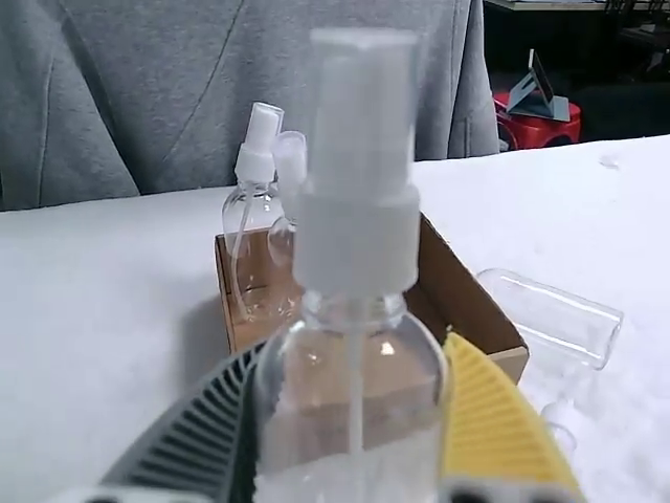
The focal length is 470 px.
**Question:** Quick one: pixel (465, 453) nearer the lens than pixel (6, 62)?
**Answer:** yes

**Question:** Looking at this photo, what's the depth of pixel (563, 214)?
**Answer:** 18.3 in

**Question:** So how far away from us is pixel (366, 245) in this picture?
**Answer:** 3.4 in

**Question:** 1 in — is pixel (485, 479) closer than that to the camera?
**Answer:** no

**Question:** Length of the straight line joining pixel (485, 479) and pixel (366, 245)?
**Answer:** 1.7 in

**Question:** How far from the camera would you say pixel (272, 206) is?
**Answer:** 12.2 in

